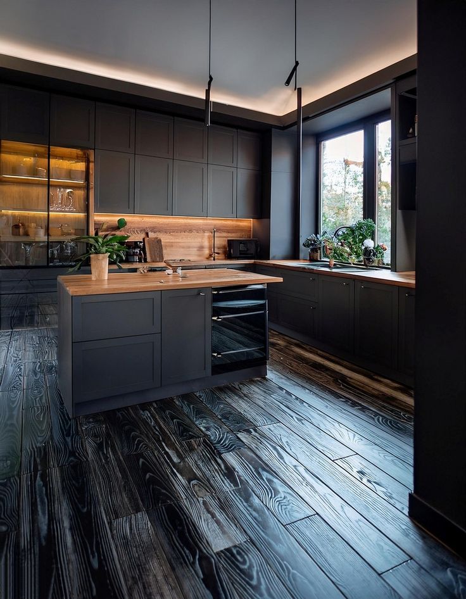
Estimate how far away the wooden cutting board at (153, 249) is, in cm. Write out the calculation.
Edge pixels: (153, 237), (153, 262)
Real span ≈ 35.0 cm
Span in pixels = 262 − 237 = 25 px
Focal length ≈ 410 px
Distance = focal length × real span / span in pixels = 410 × 35.0 / 25 = 574.0 cm
